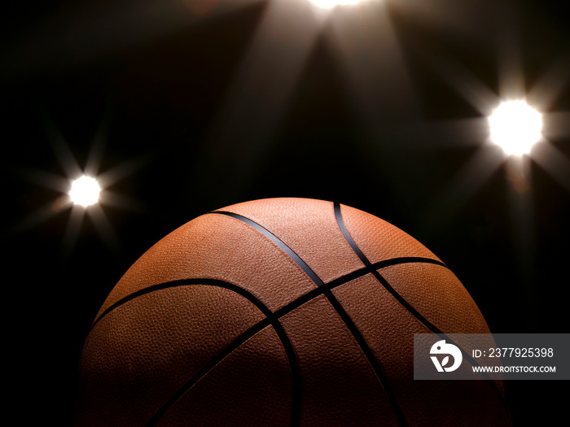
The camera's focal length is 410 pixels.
the orange basketball at pixel [282, 325] depth value (mm)	220
sensor-to-pixel [174, 311] distance (mm)	230
pixel [271, 231] distance to camera (mm)	261
measured depth of pixel [358, 271] (mm)	243
pixel [339, 280] distance from lens (mm)	235
distance pixel [174, 311] to the orange basketball at pixel [282, 325] (mm)	61
